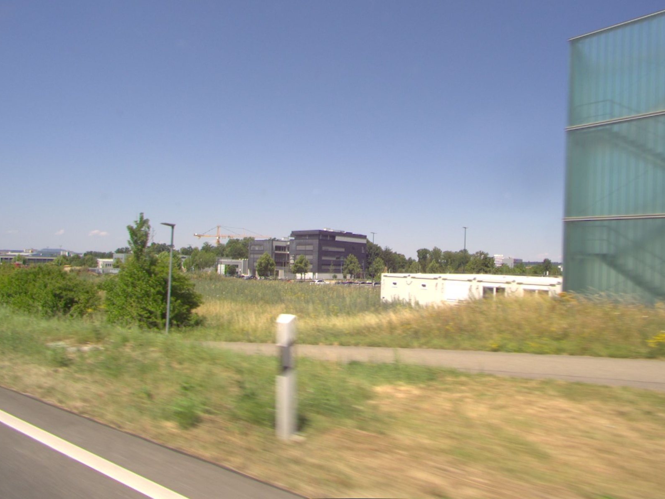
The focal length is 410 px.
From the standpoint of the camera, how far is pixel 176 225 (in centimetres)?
1946

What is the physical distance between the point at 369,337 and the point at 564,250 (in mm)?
8365

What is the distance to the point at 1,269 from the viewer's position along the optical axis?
111 ft

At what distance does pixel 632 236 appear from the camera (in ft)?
45.8

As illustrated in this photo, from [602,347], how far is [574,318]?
213cm

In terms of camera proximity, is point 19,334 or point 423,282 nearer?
point 19,334

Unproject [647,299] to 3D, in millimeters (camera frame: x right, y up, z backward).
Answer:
(10931, -1663, -13555)

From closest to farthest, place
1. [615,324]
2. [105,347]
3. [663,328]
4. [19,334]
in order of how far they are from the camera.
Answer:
[105,347] < [19,334] < [663,328] < [615,324]

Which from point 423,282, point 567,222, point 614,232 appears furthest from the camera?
point 423,282

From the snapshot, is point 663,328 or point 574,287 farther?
point 574,287

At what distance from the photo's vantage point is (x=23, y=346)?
23.8 ft

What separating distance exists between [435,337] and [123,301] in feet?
53.8

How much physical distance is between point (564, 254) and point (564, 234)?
0.77 meters

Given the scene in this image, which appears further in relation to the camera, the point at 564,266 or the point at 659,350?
the point at 564,266

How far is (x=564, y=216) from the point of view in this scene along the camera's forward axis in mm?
15596

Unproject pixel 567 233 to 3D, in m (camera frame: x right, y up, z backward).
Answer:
(9.20, 0.58, -15.47)

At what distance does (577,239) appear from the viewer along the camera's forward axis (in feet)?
49.9

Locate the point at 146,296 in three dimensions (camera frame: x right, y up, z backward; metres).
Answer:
(-9.24, -2.24, -20.80)

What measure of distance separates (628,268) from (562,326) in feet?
14.4

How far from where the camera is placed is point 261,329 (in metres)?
18.4

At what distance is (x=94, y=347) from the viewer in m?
7.23

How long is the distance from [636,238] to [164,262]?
2153 centimetres

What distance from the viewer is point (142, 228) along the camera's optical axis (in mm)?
21465
